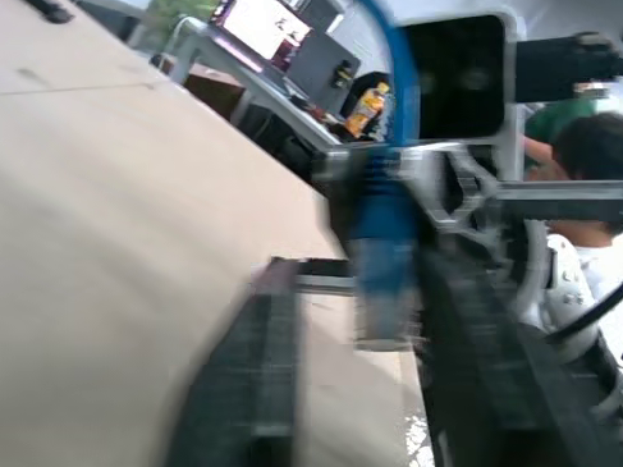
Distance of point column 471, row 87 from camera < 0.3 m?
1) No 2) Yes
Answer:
2) Yes
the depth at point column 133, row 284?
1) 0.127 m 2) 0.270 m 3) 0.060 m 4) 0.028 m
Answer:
2) 0.270 m
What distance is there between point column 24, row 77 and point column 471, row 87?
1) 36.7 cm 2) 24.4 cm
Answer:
1) 36.7 cm
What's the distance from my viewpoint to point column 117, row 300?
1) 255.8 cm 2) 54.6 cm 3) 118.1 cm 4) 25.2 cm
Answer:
4) 25.2 cm
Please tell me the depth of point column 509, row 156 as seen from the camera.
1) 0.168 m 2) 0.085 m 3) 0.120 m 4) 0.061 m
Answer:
1) 0.168 m
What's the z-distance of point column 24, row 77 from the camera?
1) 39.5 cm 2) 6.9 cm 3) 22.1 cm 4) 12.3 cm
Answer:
1) 39.5 cm
